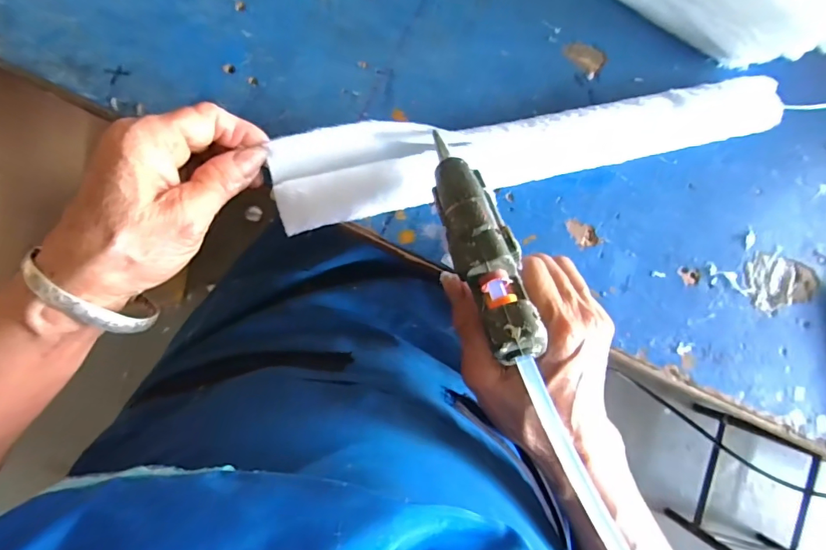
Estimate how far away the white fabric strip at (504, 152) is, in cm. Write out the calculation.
Opposite edges: (273, 188), (774, 80)
Actual span ≈ 32.0 cm
Span in the image = √((774 − 273)² + (188 − 80)²) = 513 px
Focal length ≈ 440 px
Distance = focal length × actual span / span in the image = 440 × 32.0 / 513 = 27.4 cm
